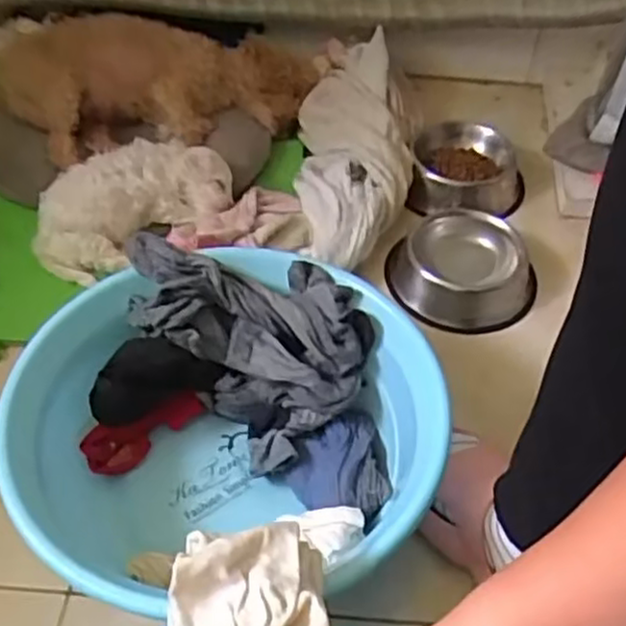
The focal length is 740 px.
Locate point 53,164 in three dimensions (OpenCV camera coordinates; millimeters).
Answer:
(-311, -175, 910)

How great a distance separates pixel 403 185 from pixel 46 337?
1.535 feet

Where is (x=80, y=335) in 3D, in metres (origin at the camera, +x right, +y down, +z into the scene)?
(-0.201, 0.020, 0.641)

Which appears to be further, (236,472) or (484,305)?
(484,305)

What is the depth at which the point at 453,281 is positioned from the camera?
822 millimetres

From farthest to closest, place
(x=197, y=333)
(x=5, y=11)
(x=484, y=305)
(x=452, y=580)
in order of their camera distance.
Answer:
(x=5, y=11) → (x=484, y=305) → (x=197, y=333) → (x=452, y=580)

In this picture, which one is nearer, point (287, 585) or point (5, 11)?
point (287, 585)

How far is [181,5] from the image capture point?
3.561 ft

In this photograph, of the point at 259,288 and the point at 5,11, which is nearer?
the point at 259,288

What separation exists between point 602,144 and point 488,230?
0.23m

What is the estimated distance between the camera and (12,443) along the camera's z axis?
0.56 metres

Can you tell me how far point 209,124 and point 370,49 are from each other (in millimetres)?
259

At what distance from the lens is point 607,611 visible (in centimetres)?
31.7

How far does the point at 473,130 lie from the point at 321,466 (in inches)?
21.79

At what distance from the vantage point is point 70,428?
2.109 feet

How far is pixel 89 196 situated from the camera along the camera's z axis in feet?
2.72

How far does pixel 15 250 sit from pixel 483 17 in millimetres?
684

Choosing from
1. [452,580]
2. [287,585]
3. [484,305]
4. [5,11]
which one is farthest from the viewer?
[5,11]

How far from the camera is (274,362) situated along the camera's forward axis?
647 mm

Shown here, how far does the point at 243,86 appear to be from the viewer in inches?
39.43

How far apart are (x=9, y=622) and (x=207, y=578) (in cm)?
27.1

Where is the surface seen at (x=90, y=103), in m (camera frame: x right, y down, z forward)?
(-0.278, -0.260, 0.958)

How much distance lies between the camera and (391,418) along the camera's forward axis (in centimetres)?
64.6
